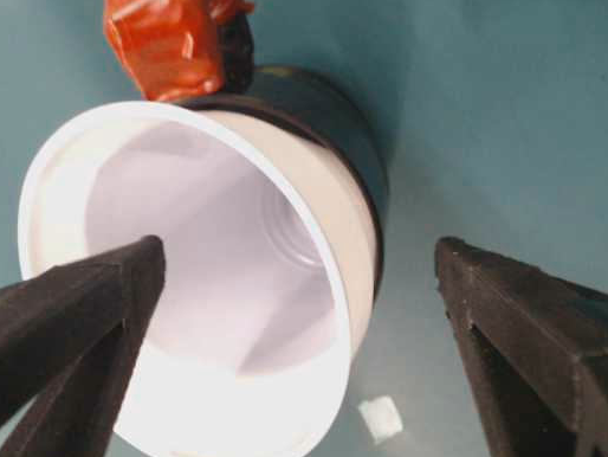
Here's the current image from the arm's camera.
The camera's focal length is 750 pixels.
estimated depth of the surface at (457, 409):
25.3cm
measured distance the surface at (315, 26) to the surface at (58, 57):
8.0cm
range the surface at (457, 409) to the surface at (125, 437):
13.0cm
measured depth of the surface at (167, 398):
17.2cm
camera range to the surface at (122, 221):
17.8cm
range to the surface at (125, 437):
16.3cm
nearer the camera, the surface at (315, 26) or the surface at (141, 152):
the surface at (141, 152)
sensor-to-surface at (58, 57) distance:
23.0cm
